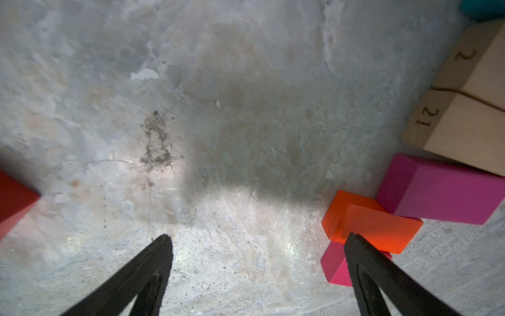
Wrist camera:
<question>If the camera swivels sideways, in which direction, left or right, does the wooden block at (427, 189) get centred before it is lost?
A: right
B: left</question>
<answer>A</answer>
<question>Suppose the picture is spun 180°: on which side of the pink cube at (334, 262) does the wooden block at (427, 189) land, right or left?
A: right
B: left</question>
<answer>B</answer>
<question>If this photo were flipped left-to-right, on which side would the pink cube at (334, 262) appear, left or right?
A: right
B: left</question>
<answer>B</answer>
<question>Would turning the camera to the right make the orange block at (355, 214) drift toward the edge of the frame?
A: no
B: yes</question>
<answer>A</answer>
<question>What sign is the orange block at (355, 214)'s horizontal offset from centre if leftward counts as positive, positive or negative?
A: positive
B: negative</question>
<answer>B</answer>
